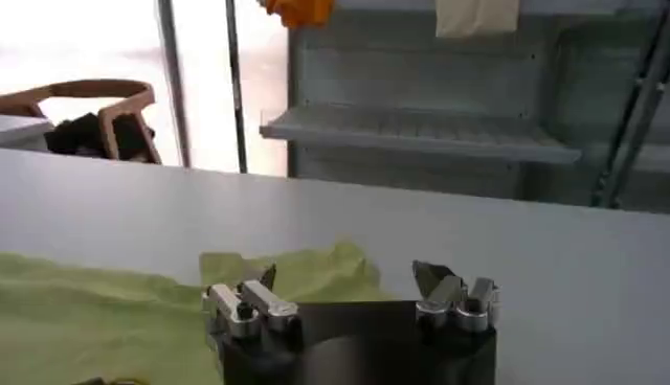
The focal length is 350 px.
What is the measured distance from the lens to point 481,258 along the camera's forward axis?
34.0 cm

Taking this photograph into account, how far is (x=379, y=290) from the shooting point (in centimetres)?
29.3

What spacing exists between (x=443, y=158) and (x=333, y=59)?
561mm

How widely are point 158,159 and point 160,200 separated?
140.5 cm

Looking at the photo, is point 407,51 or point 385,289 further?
point 407,51

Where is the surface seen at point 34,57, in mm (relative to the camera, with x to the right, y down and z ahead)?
(-1662, -775, 1871)

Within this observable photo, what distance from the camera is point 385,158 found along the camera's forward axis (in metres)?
1.37

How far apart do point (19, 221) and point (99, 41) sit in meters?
1.84

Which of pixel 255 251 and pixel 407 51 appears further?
pixel 407 51

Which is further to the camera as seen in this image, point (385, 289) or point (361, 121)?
point (361, 121)

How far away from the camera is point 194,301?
27.3 cm

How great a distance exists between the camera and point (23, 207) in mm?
408

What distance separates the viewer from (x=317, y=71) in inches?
52.29

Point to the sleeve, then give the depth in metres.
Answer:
[310, 272], 0.312 metres

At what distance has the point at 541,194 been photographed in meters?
1.16

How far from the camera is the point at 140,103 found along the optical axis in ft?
4.96

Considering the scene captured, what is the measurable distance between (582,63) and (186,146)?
1.75 m

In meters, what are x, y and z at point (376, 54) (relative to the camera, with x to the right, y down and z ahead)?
(0.136, -0.527, 1.264)
